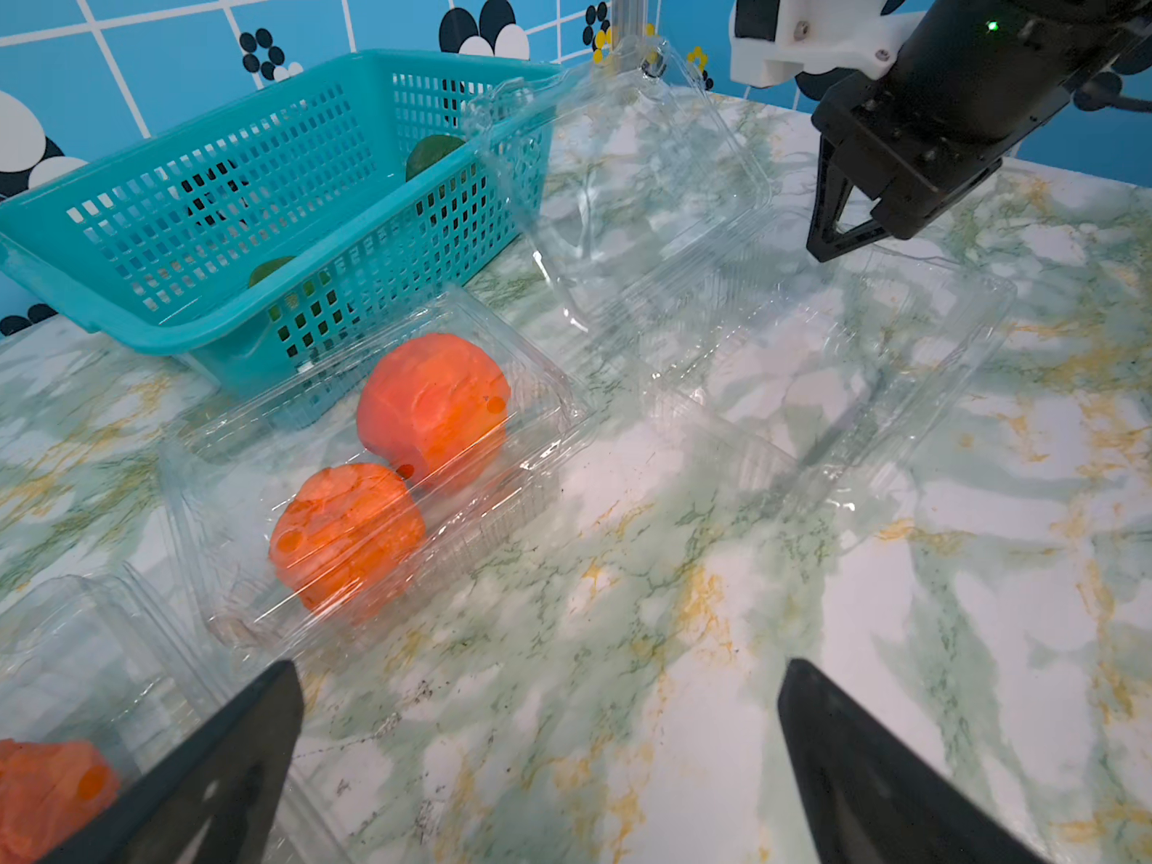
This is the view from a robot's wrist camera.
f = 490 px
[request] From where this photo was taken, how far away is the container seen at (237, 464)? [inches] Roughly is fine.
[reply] Roughly 12 in.
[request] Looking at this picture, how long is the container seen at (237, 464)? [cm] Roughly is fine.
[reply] Roughly 24 cm.
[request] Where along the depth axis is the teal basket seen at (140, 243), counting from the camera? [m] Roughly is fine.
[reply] Roughly 0.37 m.
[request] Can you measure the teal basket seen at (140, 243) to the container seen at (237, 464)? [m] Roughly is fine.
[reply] Roughly 0.21 m.
